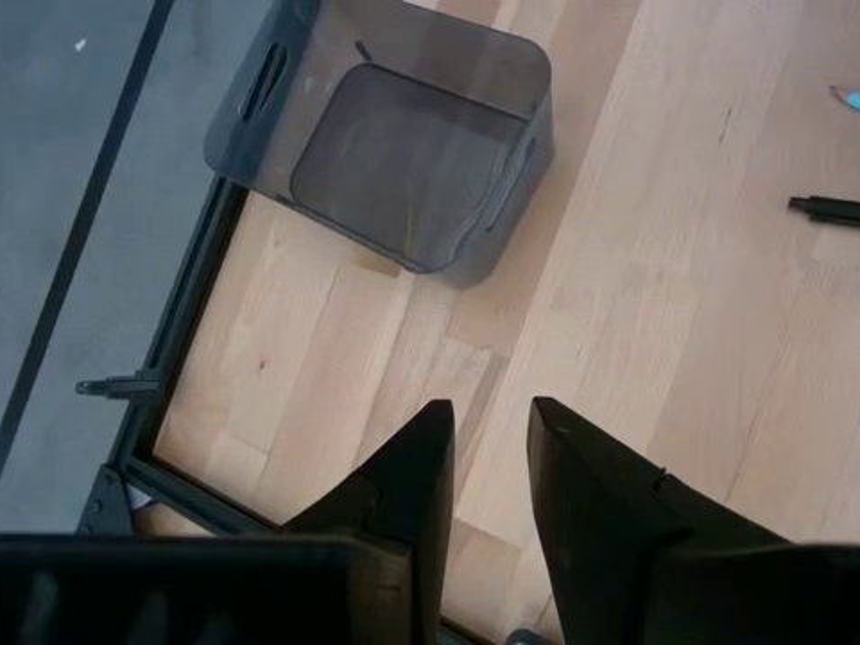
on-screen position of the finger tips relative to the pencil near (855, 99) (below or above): Below.
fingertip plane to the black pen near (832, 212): 21.9 cm.
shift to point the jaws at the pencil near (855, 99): Right 22.3 cm, up 6.6 cm.
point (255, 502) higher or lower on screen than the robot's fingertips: Lower.
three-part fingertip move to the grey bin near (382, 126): Left 5.0 cm, up 5.0 cm, forward 34.5 cm.
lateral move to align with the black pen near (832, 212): Right 20.4 cm.
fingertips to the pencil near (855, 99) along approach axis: 24.9 cm.
